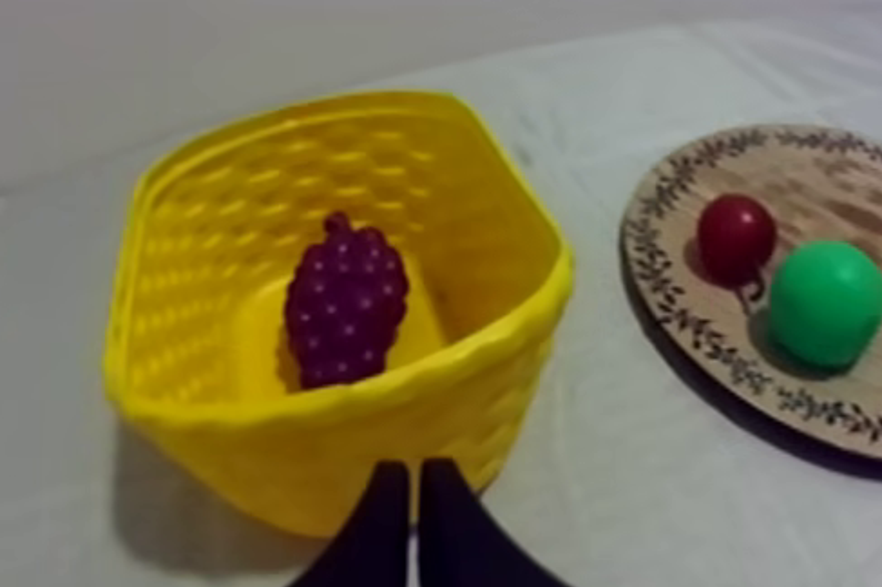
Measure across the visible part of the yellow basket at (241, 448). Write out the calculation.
Physical size ≈ 18.5 cm
Edge pixels: (106, 386), (563, 239)
Size in pixels = sqrt((563 - 106)^2 + (386 - 239)^2) = 480 px
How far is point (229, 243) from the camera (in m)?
0.42
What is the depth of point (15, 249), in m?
0.56
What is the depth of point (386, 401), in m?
0.23
